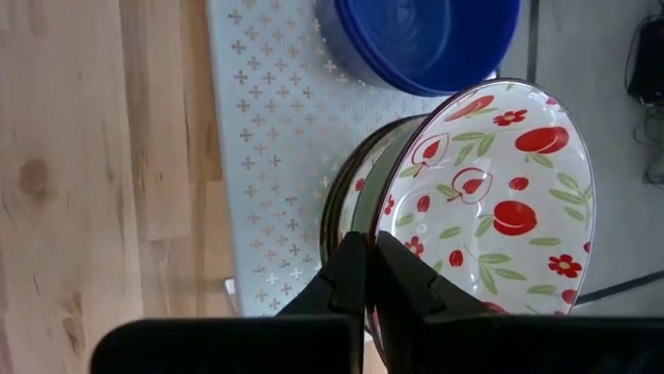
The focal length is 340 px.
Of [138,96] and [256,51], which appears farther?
[138,96]

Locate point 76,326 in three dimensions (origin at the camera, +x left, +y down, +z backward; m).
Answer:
(0.217, 0.115, -0.276)

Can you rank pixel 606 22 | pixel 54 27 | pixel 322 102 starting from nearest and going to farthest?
pixel 322 102
pixel 54 27
pixel 606 22

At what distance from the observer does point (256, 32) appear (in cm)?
18.9

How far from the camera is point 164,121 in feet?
0.96

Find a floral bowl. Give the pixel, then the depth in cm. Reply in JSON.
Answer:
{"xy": [488, 197], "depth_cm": 16.7}

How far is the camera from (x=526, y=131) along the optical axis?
0.479ft

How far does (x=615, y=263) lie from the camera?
2.38m

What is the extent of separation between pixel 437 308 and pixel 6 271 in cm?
33.5

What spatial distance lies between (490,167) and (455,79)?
71mm

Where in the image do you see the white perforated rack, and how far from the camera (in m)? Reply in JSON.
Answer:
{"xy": [271, 136], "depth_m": 0.199}

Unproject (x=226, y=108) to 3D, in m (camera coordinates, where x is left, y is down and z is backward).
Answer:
(0.061, -0.044, -0.186)

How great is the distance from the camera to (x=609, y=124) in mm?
2172

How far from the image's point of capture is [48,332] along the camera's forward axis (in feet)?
0.88

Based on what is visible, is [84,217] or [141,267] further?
[141,267]

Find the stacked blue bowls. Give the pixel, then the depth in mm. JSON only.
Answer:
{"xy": [431, 43], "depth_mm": 227}

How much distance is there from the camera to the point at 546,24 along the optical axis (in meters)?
1.80

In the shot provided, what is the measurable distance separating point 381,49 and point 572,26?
229.6cm

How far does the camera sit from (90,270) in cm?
27.8

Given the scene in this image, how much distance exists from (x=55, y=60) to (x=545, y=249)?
355 millimetres
